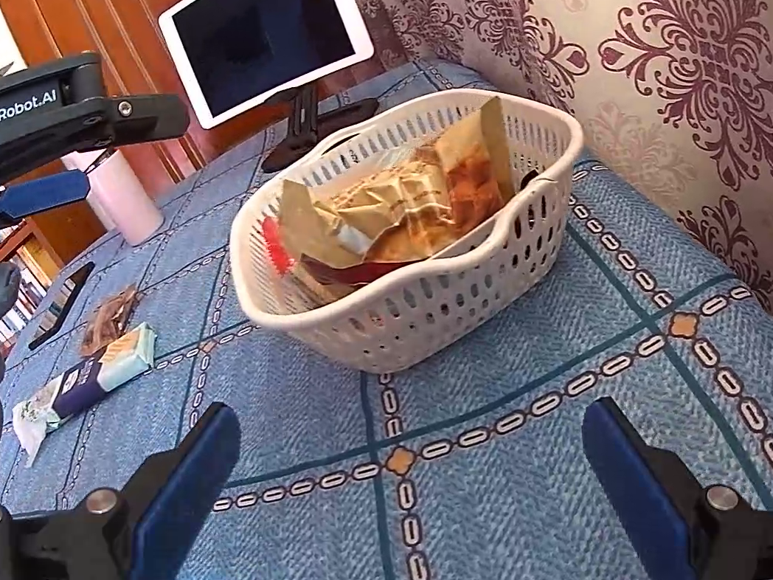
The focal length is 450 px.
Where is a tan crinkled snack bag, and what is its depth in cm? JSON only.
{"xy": [441, 188], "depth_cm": 15.5}
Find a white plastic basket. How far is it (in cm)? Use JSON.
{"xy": [420, 308], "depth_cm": 16.6}
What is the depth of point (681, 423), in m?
0.129
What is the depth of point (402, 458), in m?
0.176
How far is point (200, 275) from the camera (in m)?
0.381
